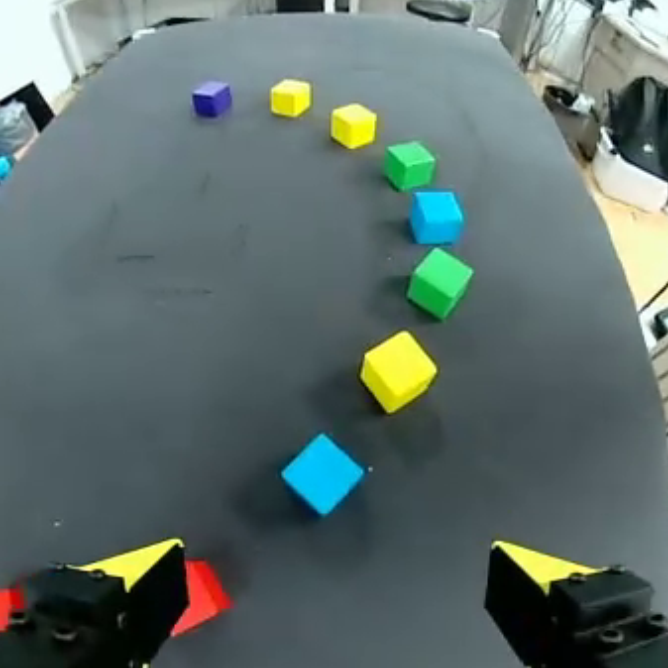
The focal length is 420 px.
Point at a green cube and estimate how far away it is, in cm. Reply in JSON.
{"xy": [439, 282], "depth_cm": 25.0}
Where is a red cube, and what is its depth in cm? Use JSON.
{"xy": [201, 595], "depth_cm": 18.1}
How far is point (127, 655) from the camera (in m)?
0.066
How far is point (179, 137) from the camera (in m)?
0.354
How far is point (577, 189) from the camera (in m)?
0.343
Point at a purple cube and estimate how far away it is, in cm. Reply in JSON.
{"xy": [209, 100], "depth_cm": 34.6}
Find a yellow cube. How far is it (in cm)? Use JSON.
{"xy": [397, 373], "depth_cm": 22.6}
